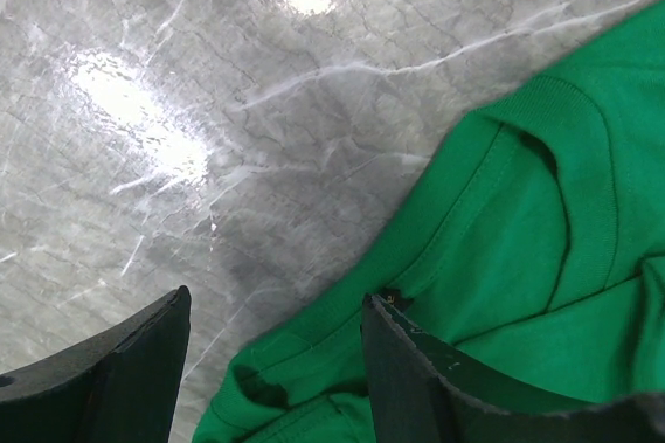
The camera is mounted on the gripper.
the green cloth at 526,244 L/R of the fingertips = Right
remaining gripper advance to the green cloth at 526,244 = 0.029 m
